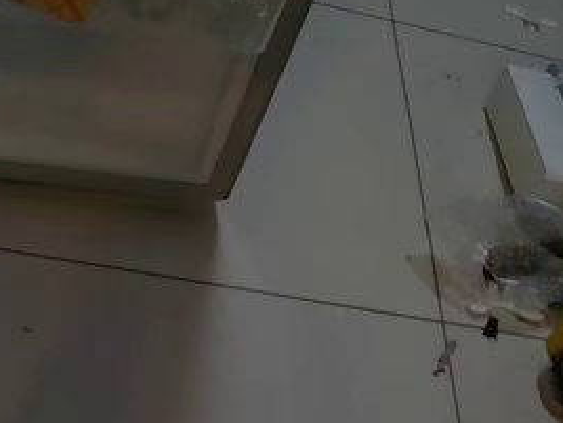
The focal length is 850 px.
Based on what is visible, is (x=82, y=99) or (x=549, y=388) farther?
(x=549, y=388)

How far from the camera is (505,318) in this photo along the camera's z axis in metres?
0.994

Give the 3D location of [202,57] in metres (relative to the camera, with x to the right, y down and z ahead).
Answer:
(-0.069, -0.129, 0.746)

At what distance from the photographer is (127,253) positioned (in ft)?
2.915

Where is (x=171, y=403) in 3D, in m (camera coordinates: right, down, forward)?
(-0.107, 0.184, 0.805)

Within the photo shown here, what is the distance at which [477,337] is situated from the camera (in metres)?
0.968

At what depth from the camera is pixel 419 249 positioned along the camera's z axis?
1016mm

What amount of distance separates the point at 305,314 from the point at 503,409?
0.232 m

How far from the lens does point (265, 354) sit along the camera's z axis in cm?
87.1

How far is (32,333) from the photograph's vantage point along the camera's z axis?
0.803m

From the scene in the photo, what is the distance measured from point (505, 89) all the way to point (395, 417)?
0.477 m

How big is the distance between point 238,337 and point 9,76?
33.9 centimetres

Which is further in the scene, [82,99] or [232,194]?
[232,194]

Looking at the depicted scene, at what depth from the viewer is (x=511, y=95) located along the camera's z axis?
1.123 m

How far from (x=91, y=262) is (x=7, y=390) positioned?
167 millimetres

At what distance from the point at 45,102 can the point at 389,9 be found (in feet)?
2.033

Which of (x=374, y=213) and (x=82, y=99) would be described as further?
(x=374, y=213)

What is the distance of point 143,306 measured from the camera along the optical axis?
858mm

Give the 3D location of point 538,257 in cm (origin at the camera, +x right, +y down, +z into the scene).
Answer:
(29.3, 5.6, 102.3)

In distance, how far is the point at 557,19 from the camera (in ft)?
4.435

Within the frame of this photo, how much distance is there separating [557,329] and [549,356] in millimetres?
32
